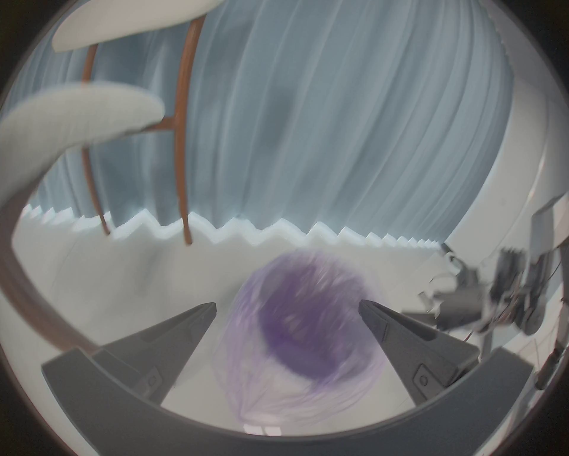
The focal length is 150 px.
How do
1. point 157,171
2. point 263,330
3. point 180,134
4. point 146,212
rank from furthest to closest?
1. point 146,212
2. point 157,171
3. point 180,134
4. point 263,330

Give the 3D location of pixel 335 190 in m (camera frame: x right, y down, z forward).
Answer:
(0.247, -0.182, 0.696)

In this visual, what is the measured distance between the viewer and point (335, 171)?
20.29 inches

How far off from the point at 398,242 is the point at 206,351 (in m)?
1.348

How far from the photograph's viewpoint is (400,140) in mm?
507

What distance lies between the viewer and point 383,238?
100.5 cm

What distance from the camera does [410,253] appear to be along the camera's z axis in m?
0.986

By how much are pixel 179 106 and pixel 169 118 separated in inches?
1.37

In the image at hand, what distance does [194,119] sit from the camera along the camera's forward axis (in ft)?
1.213

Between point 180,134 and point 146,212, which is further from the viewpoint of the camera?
point 146,212

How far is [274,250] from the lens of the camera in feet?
2.005

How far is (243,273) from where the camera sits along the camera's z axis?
0.486 m

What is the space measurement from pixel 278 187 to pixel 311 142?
205 mm

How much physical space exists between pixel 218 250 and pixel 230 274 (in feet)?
0.360

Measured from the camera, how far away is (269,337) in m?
0.159

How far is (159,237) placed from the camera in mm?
468

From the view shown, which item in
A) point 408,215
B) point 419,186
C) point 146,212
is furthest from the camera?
point 408,215

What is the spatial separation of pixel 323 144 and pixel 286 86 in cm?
23.4

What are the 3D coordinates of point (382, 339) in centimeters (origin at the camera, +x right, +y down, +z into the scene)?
(5.2, 5.8, 6.1)

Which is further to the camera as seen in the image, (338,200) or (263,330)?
(338,200)

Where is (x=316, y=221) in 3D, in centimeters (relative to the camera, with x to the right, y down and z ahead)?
(17.7, -3.7, 81.0)

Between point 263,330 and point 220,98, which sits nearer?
point 263,330

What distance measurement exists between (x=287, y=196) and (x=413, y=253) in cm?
115.1
